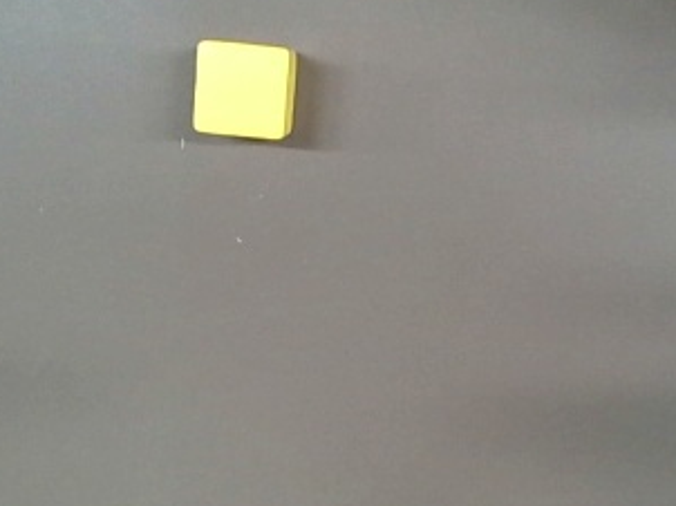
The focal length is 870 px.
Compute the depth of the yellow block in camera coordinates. around 0.464 m
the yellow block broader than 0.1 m no
